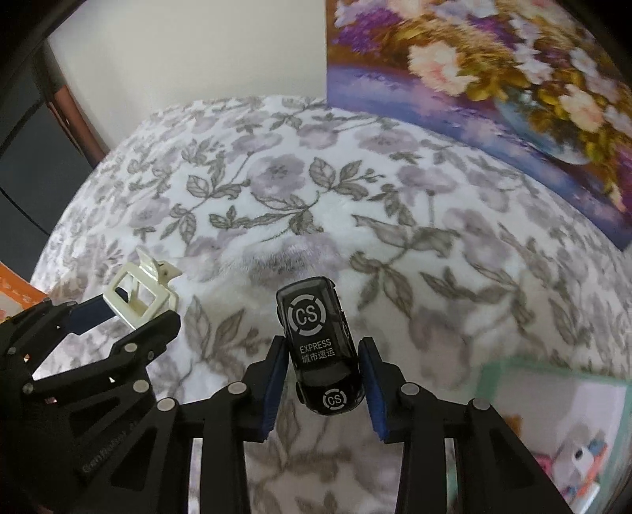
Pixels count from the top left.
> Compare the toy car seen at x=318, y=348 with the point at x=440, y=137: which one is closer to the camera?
the toy car seen at x=318, y=348
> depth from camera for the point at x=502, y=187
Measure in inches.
8.4 in
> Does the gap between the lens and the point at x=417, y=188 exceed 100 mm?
yes
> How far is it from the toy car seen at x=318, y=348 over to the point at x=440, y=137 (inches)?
12.1 in
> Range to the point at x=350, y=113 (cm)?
28.3 cm
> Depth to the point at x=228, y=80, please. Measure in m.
0.327 m
